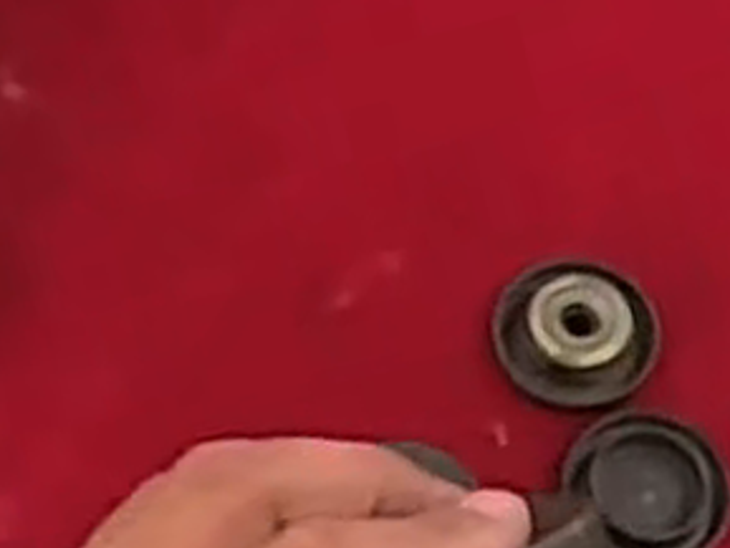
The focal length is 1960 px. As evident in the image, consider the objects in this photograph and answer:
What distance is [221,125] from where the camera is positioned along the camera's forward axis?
43.1cm

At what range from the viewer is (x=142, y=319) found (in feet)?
1.34

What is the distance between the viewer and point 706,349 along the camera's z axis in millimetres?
405

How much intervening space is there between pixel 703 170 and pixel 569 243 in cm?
3.5

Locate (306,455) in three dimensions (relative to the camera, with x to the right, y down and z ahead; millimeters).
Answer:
(-10, 30, 325)

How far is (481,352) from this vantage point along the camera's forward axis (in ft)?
1.34

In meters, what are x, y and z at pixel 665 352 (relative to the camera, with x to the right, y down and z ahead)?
(0.062, 0.016, 0.405)

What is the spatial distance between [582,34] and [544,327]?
7.9 centimetres

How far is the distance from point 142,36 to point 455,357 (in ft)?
0.34

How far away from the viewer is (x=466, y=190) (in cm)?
42.6

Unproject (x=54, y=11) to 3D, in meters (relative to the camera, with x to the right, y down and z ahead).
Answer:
(-0.070, -0.059, 0.444)

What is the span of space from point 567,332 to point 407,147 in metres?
0.06

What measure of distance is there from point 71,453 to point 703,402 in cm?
12.9

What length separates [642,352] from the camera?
1.323ft

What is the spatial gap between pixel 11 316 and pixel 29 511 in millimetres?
41

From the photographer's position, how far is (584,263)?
40.8 cm

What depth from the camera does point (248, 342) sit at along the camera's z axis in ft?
1.34

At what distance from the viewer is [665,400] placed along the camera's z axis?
1.314 feet
